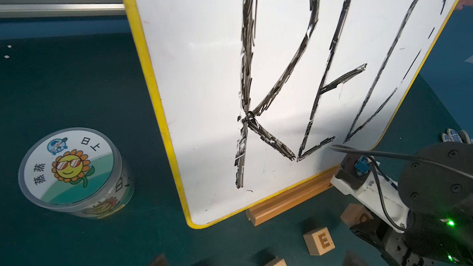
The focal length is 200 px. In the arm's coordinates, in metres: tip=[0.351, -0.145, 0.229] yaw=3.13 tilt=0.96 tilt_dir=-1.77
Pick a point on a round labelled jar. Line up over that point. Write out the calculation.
Round labelled jar: pixel (74, 171)
Spot straight below the gripper: (212, 253)
Error right in the picture ≈ -0.152 m
Error up in the picture ≈ 0.069 m
Picture right, in the arm's axes = (cos(yaw), sin(yaw)) = (cos(3.13), sin(3.13)) = (-1.000, 0.012)
Picture up, in the arm's axes = (-sin(yaw), cos(yaw)) = (-0.012, -1.000)
Move = error right × picture right + error up × picture up = -0.152 × (-1.000, 0.012) + 0.069 × (-0.012, -1.000) = (0.151, -0.071) m
New position = tip + move = (0.351, -0.145) + (0.151, -0.071) = (0.502, -0.216) m
Length of the move = √(0.151² + (-0.071)²) = 0.167 m
Lined up before the move (within 0.02 m)? 0.167 ≥ 0.02, so no
